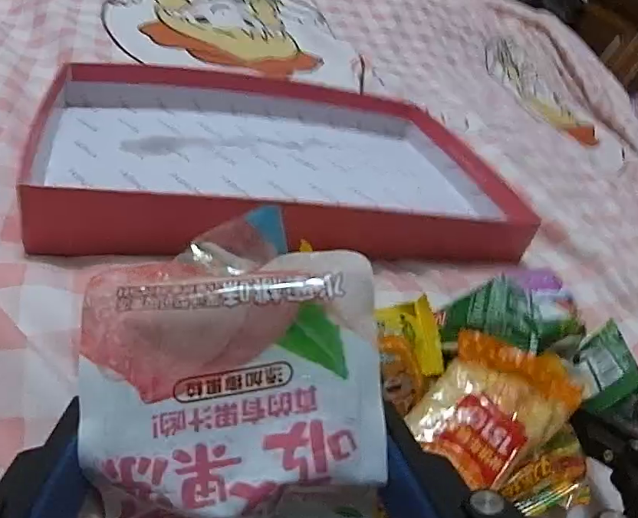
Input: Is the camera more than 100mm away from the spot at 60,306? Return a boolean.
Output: True
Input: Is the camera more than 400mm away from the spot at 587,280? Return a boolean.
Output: False
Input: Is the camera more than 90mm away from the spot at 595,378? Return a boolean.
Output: True
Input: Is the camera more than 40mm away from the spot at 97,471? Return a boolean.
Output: True
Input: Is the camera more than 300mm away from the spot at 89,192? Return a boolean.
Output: False
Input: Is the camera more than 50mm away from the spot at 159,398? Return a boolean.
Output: True
